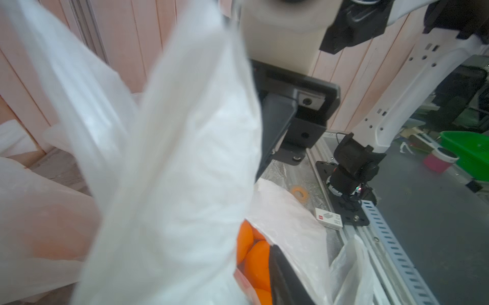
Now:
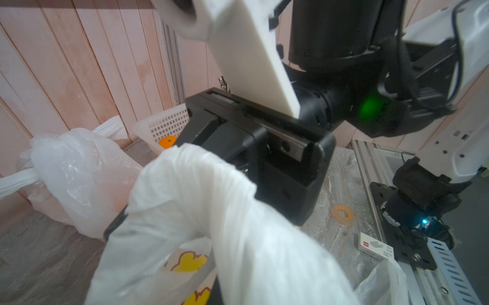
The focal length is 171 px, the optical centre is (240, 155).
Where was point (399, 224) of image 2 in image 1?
[341, 194]
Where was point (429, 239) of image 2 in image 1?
[362, 201]
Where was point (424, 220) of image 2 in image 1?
[357, 187]
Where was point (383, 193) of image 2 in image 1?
[326, 169]
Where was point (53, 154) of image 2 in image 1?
out of view
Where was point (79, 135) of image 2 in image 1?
out of view
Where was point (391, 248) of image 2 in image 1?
[339, 215]
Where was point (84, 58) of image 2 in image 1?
out of view
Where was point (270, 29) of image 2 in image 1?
moved
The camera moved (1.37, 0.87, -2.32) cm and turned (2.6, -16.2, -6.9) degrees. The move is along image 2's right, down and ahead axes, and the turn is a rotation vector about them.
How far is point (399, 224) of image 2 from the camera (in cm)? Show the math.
Match in image 1: (341, 194)
Lens distortion: small
With the camera's turn undone = (341, 194) rotated by (-2.6, 16.2, 6.9) degrees = (416, 232)
Disparity in x = 416 - 399 = 17 px
Pixels from centre = 416 - 240 = 176 px
Depth = (focal length · move right - pixels from centre · move ahead) / disparity = (171 · 1.37 - 176 · (-2.32)) / 17 = (234.27 - (-408.32)) / 17 = 642.59 / 17 = 37.8 cm
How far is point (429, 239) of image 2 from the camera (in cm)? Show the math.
Match in image 1: (362, 201)
Lens distortion: small, but non-square pixels can throw off triangulation
Depth ≈ 36.1 cm
